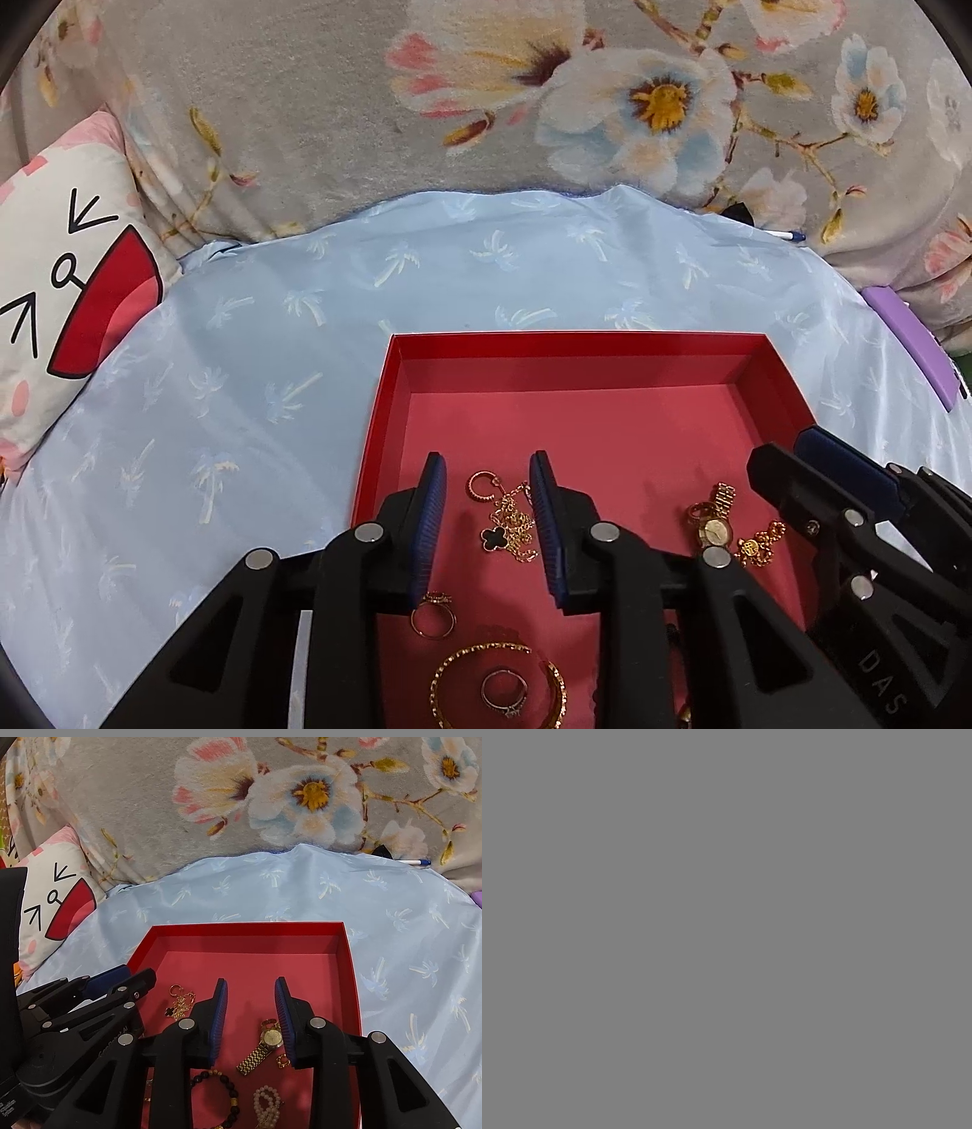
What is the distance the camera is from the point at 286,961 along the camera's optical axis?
233mm

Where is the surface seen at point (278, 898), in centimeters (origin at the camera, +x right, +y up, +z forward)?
(5.7, 5.4, 30.5)

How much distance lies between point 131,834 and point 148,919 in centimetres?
23.4

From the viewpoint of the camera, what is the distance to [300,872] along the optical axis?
0.322 m

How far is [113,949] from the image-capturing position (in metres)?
0.319

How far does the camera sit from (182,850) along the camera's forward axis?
0.432 meters

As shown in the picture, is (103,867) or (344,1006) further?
(103,867)

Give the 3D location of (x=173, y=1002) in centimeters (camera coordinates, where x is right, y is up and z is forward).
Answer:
(-7.9, -8.1, 22.0)

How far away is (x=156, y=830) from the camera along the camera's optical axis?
0.390 m

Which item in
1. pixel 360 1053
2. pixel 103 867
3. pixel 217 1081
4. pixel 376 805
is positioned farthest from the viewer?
pixel 103 867

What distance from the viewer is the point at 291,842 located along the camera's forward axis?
0.380 meters

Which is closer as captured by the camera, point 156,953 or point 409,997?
point 409,997

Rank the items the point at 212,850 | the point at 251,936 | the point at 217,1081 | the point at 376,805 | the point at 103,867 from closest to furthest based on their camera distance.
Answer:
1. the point at 217,1081
2. the point at 251,936
3. the point at 376,805
4. the point at 212,850
5. the point at 103,867

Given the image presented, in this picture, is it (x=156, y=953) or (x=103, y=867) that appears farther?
(x=103, y=867)

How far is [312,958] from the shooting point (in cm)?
22.7

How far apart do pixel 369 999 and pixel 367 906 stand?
0.469 feet

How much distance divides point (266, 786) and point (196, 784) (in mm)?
128

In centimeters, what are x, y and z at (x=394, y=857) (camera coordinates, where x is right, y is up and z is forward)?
(32.6, 16.5, 32.5)

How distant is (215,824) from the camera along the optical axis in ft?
1.216

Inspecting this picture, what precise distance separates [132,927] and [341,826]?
442 mm

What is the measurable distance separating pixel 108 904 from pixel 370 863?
58.9 cm

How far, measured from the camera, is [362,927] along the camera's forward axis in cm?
23.8

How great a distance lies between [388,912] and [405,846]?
210 millimetres
